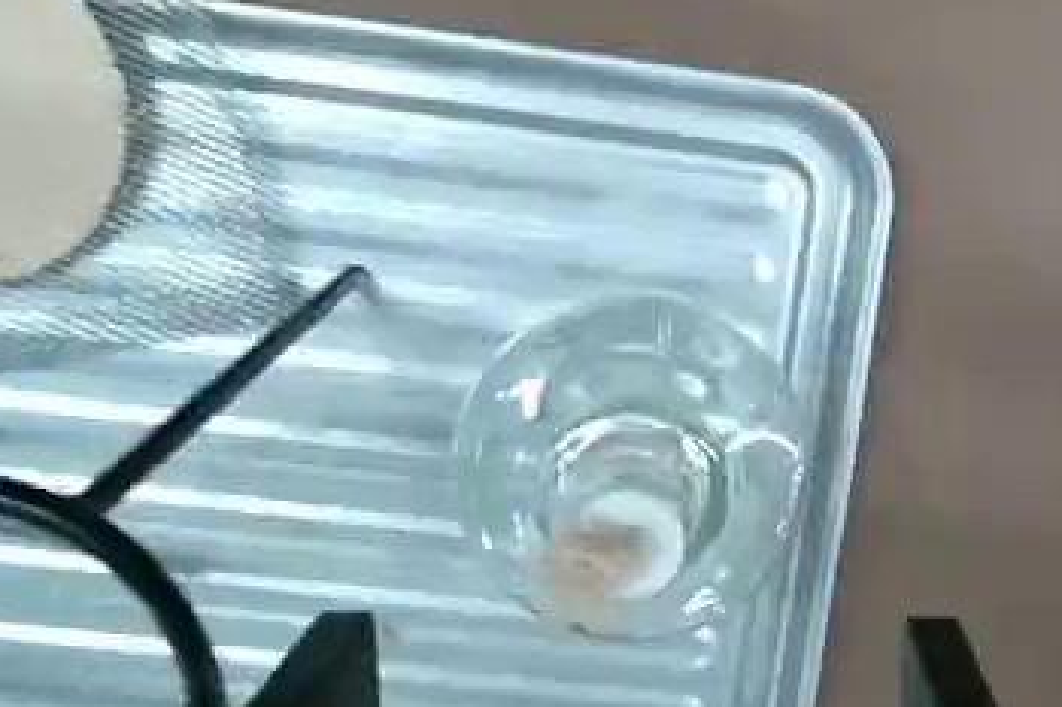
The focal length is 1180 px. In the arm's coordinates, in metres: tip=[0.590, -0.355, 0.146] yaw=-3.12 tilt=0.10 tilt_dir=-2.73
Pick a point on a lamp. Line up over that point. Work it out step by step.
Lamp: pixel (617, 487)
Spot straight below the gripper: (636, 529)
Error right in the image ≈ -0.003 m
Error up in the image ≈ 0.004 m
Image right, in the arm's axes = (cos(yaw), sin(yaw)) = (cos(-3.12), sin(-3.12)) = (-1.000, -0.022)
Image up, in the arm's axes = (-sin(yaw), cos(yaw)) = (0.022, -1.000)
Move = error right * image right + error up * image up = -0.003 * (-1.000, -0.022) + 0.004 * (0.022, -1.000) = (0.003, -0.004) m
New position = tip + move = (0.590, -0.355) + (0.003, -0.004) = (0.593, -0.359) m
Length of the move = sqrt(0.003^2 + (-0.004)^2) = 0.005 m
Lined up before moving (within 0.02 m)? 0.005 < 0.02, so yes
